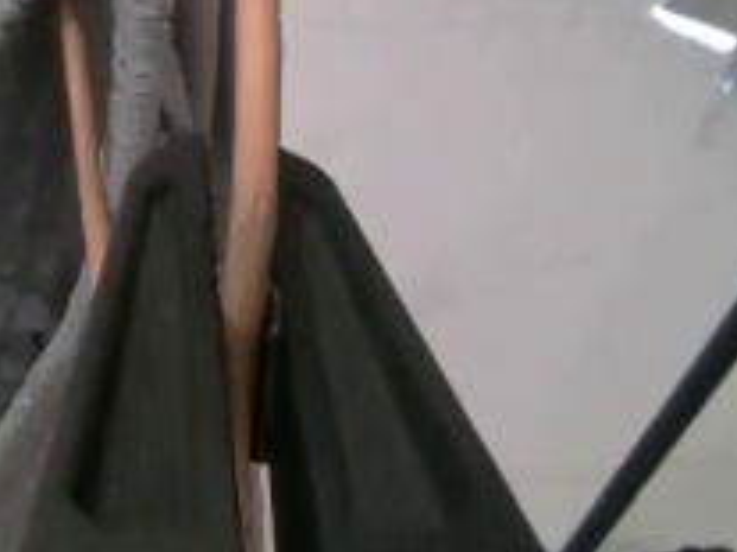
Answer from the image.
Q1. I'd like the distance from the camera to the surface at (717, 439).
A1. 142 centimeters.

Q2. I'd like the distance from the camera to the surface at (468, 183).
A2. 163 centimeters.

Q3. I'd like the distance from the camera to the surface at (710, 240).
A3. 165 centimeters.

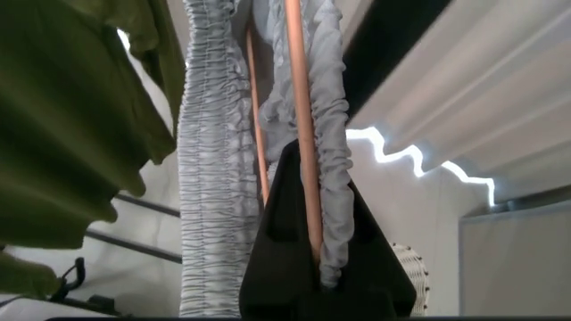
Q4. I'd like the distance from the camera to the surface at (531, 102).
A4. 89 centimeters.

Q5. I'd like the distance from the camera to the surface at (505, 136).
A5. 108 centimeters.

Q6. I'd like the distance from the camera to the surface at (562, 96).
A6. 84 centimeters.

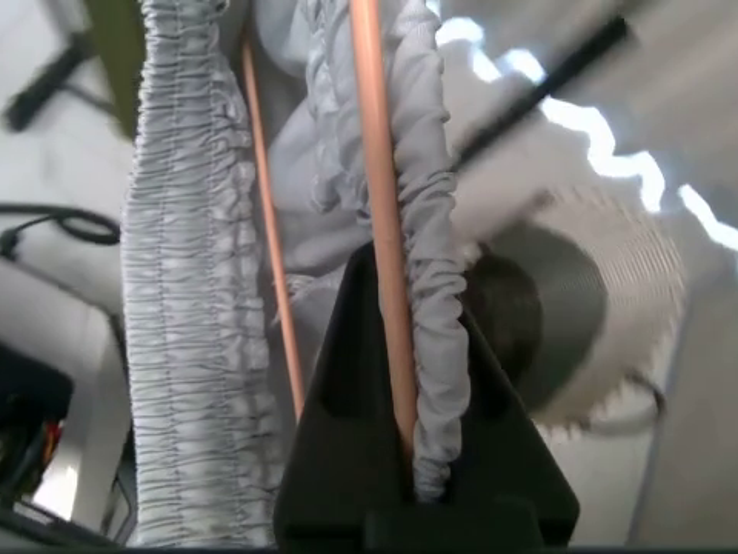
Q7. I'd like the distance from the camera to the surface at (465, 203).
A7. 125 centimeters.

Q8. I'd like the distance from the camera to the surface at (48, 159).
A8. 97 centimeters.

Q9. I'd like the distance from the camera to the surface at (534, 219).
A9. 91 centimeters.

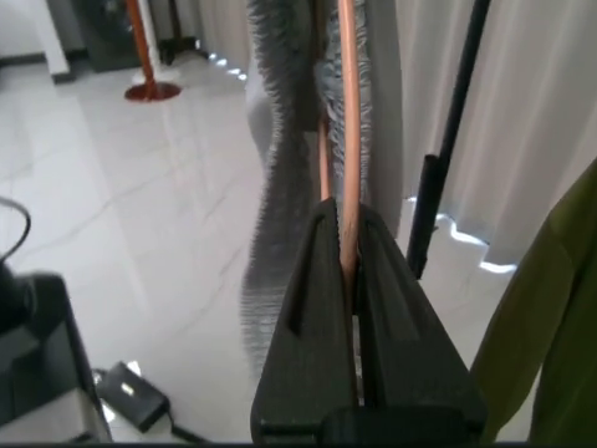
Q10. I'd like the distance from the camera to the surface at (207, 198).
A10. 192 centimeters.

Q11. I'd like the distance from the camera to the surface at (557, 254).
A11. 42 centimeters.

Q12. I'd like the distance from the camera to the surface at (195, 224).
A12. 177 centimeters.

